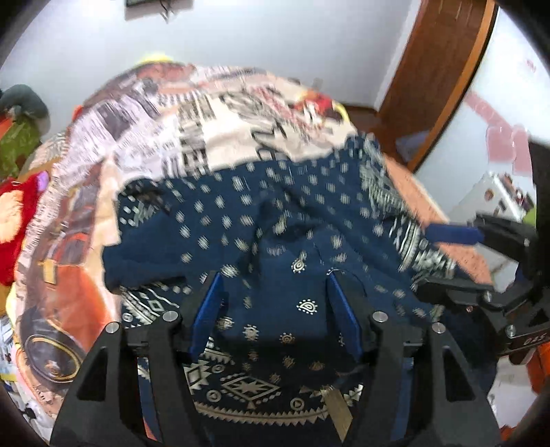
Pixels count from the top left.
Query: The surface at column 421, row 124 closer than the surface at column 394, row 254?
Result: no
Query: how far away is the surface at column 122, row 237 from the camera in this shot
No need to be exact. Use a full sentence.
Result: Along the camera's viewing axis, the surface at column 122, row 237 is 260mm out.
Query: How far off is the surface at column 254, row 183 from whoever took this picture? No need to be exact. Use a full sentence.
Result: The distance from the camera to the surface at column 254, row 183 is 268mm.
Query: In this photo, does the surface at column 387, row 150 lie less than 3000mm from the point the shot was taken from?
Result: yes
Query: For this image, determine the depth of the surface at column 313, row 163. No need to be exact. Use a full sentence.
Result: The surface at column 313, row 163 has a depth from the camera of 293mm.
Query: How long would a straight line from the surface at column 421, row 124 to the surface at column 122, row 237 be? No need to be exact. Use a full sentence.
Result: The actual distance between the surface at column 421, row 124 and the surface at column 122, row 237 is close to 2156mm.
